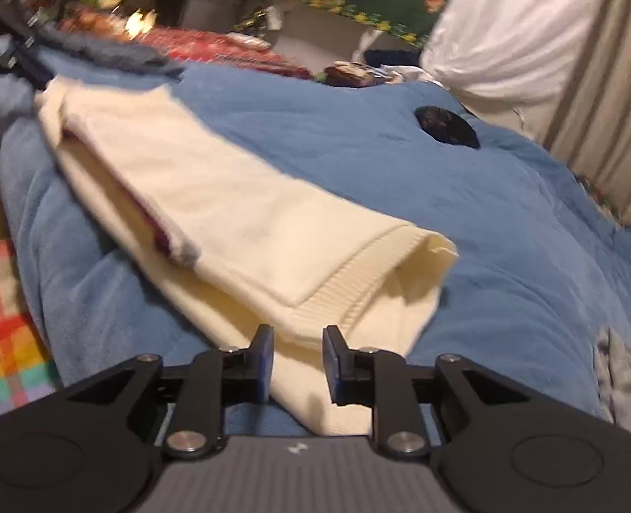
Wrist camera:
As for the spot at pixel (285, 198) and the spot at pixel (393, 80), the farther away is the spot at pixel (393, 80).
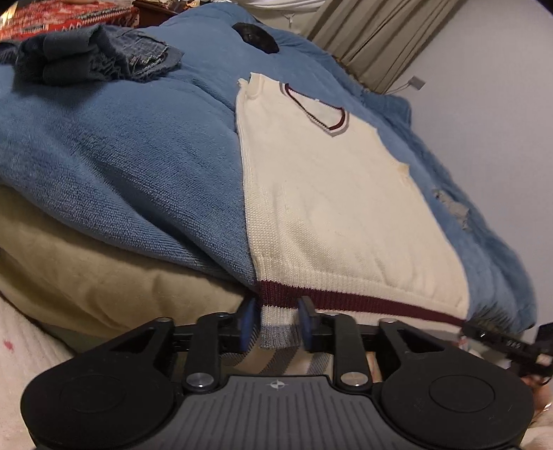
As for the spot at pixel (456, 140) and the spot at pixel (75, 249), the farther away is the spot at pixel (456, 140).
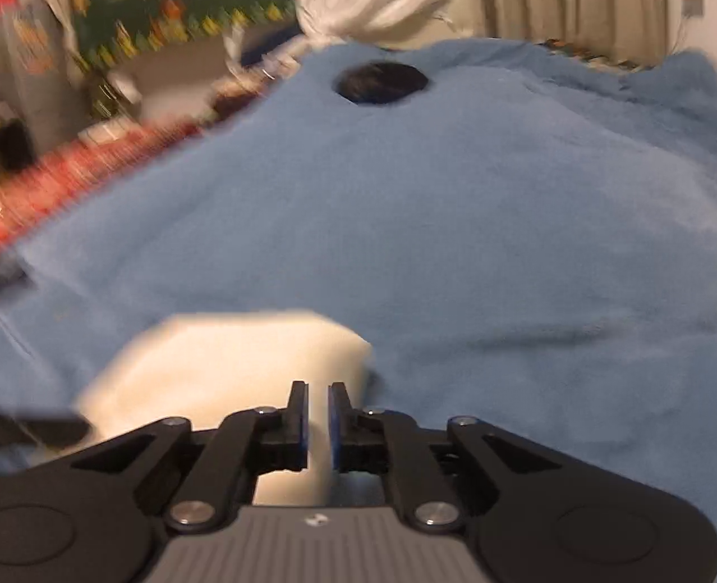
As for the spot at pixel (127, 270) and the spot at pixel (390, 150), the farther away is the spot at pixel (390, 150).
